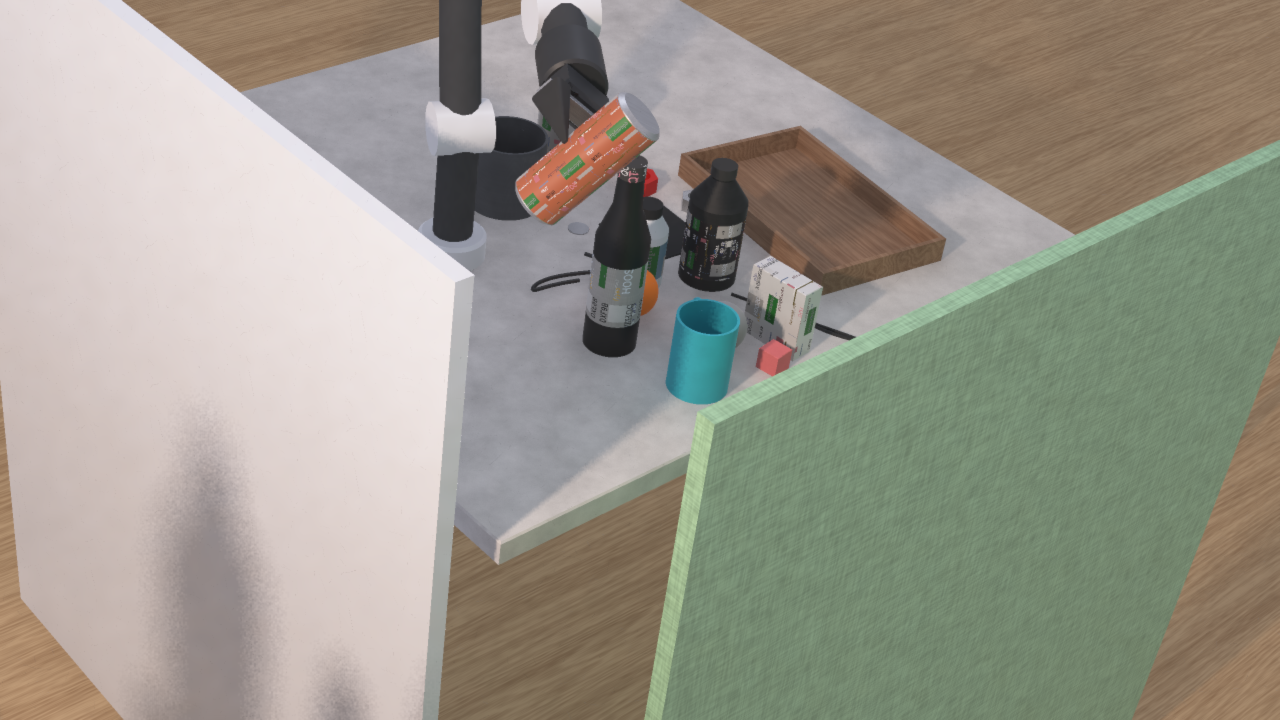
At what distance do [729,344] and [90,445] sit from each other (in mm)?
813

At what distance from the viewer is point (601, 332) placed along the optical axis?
209.6 cm

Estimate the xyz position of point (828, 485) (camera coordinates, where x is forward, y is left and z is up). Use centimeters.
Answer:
(170.5, -16.6, -11.1)

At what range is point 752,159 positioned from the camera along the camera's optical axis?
2.49 m

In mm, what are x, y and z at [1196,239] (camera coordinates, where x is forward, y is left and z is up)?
(1972, -567, 123)

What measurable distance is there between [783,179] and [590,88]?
0.72 m

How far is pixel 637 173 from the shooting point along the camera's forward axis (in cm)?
199.4

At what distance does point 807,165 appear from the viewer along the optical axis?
2499 millimetres

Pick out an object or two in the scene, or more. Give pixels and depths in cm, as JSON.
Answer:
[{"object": "bottle", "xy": [714, 230], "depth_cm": 219.1}]

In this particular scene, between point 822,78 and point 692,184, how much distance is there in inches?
75.37

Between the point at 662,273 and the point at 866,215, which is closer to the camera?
the point at 662,273

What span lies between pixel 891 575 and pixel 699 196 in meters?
0.53

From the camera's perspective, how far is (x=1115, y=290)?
74.89 inches

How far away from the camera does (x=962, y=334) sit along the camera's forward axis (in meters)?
1.73

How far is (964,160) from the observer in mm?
4040

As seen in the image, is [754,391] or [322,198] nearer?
[754,391]

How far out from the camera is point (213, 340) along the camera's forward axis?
6.458ft

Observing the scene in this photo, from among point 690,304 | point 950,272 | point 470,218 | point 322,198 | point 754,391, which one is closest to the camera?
point 754,391
